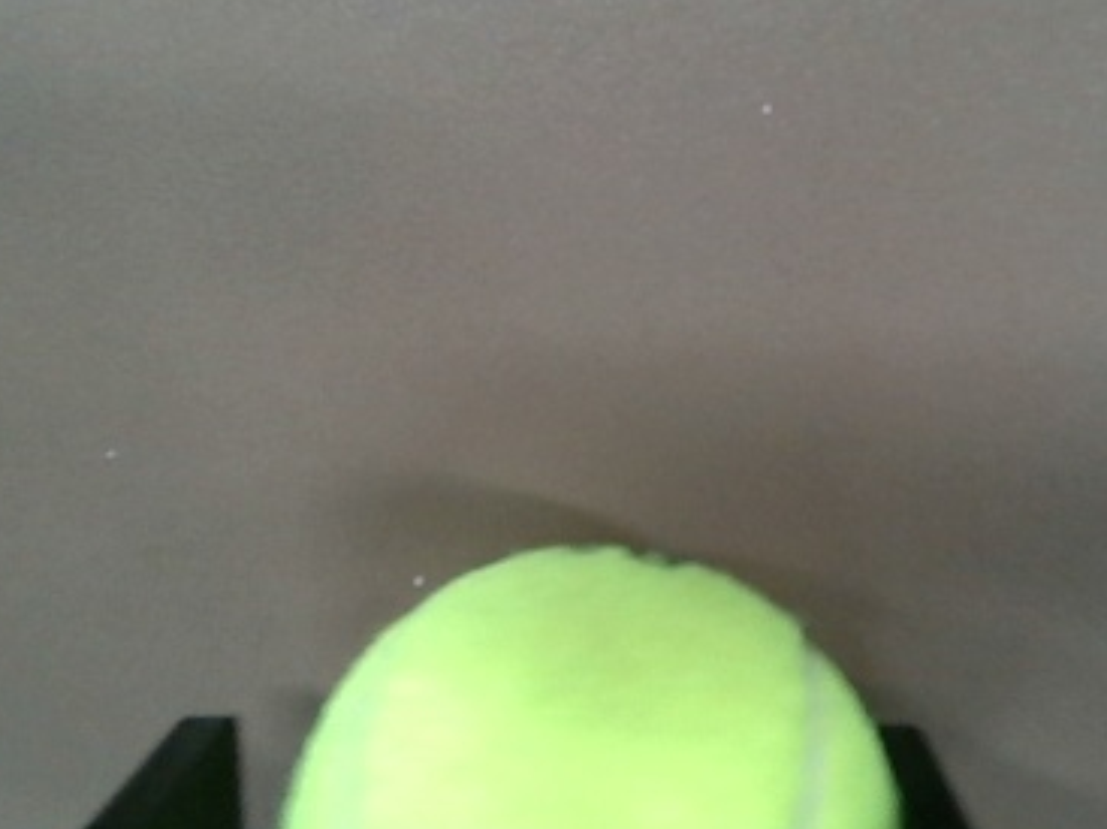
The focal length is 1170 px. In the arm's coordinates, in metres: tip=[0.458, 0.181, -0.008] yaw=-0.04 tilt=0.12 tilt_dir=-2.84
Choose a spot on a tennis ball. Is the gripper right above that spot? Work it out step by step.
Tennis ball: at (595, 809)
Where the gripper would land: (560, 760)
Offset right in the image ~ 0.011 m
Offset up in the image ~ 0.019 m (measured parallel to the ground, though from here the point appears below the landing spot)
Image right, in the arm's axes = (cos(yaw), sin(yaw)) = (cos(-0.04), sin(-0.04)) = (0.999, -0.040)
Image up, in the arm's axes = (-sin(yaw), cos(yaw)) = (0.040, 0.999)
Move = offset right * image right + offset up * image up = 0.011 * (0.999, -0.040) + 0.019 * (0.040, 0.999) = (0.012, 0.019) m
Goal = tip + move = (0.458, 0.181) + (0.012, 0.019) = (0.470, 0.200) m
Length of the move = sqrt(0.012**2 + 0.019**2) = 0.022 m
Lined up (within 0.02 m)? 0.022 >= 0.02, so no
